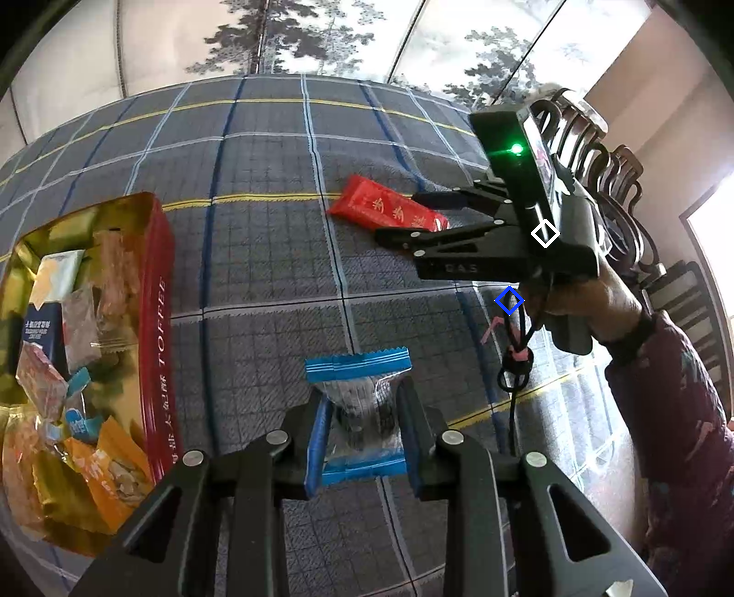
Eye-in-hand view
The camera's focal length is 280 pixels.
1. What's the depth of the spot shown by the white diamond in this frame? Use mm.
About 134 millimeters
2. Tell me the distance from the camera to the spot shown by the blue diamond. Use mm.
About 251 millimeters
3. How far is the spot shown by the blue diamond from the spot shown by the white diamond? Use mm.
About 127 millimeters
